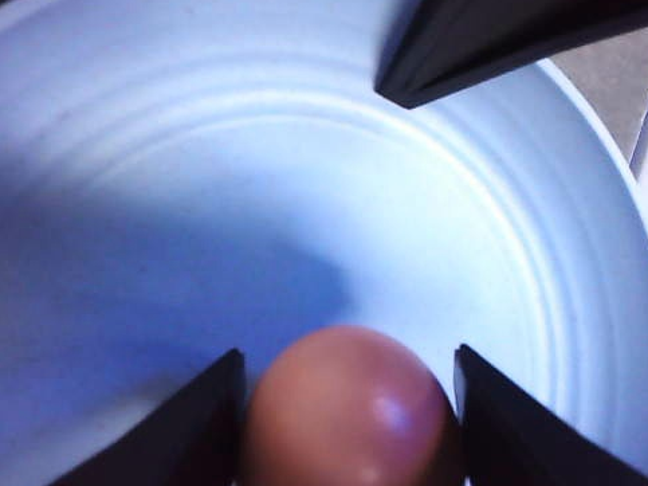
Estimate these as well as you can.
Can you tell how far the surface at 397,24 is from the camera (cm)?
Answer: 13.5 cm
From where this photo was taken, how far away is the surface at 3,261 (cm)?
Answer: 13.9 cm
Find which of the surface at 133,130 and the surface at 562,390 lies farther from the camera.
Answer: the surface at 562,390
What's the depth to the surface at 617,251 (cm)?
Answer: 15.6 cm
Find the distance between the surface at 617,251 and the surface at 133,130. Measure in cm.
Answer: 12.5 cm
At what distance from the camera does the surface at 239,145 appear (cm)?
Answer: 15.5 cm
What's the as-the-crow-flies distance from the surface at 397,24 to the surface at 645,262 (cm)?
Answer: 8.7 cm
